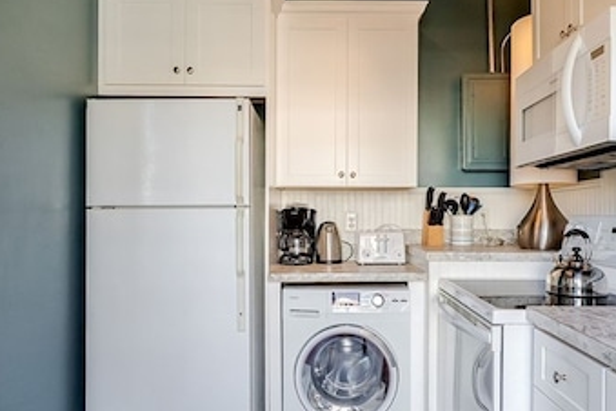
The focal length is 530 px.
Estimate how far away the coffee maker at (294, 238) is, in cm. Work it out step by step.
Edges: (298, 203), (295, 265)
Actual size ≈ 35.0 cm
Apparent size = √((298 − 295)² + (265 − 203)²) = 62 px
Distance from the camera = focal length × actual size ÷ apparent size = 530 × 35.0 ÷ 62 = 299.2 cm
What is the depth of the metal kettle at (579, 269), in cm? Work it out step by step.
Edges: (575, 226), (575, 302)
Actual size ≈ 28.1 cm
Apparent size = 302 − 226 = 76 px
Distance from the camera = focal length × actual size ÷ apparent size = 530 × 28.1 ÷ 76 = 196.0 cm
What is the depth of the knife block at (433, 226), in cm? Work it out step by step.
Edges: (432, 209), (432, 249)
Actual size ≈ 23.4 cm
Apparent size = 249 − 209 = 40 px
Distance from the camera = focal length × actual size ÷ apparent size = 530 × 23.4 ÷ 40 = 310.1 cm
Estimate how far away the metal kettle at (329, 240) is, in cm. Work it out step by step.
Edges: (329, 220), (329, 264)
Actual size ≈ 24.5 cm
Apparent size = 264 − 220 = 44 px
Distance from the camera = focal length × actual size ÷ apparent size = 530 × 24.5 ÷ 44 = 295.1 cm
